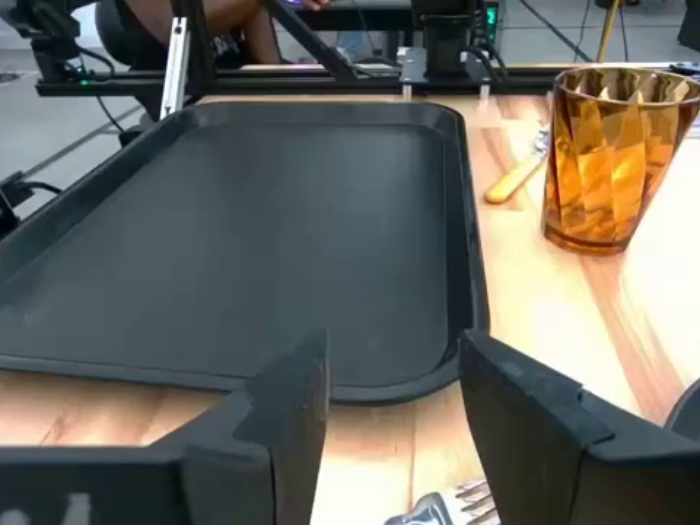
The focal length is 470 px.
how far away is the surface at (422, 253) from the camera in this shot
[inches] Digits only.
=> 13.9
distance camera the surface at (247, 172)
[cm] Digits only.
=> 48.2
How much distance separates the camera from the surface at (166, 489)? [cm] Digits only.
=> 3.5
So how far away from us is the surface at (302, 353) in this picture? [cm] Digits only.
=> 9.0
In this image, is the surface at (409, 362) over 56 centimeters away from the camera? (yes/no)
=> no
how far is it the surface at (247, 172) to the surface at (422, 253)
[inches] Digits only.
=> 8.7
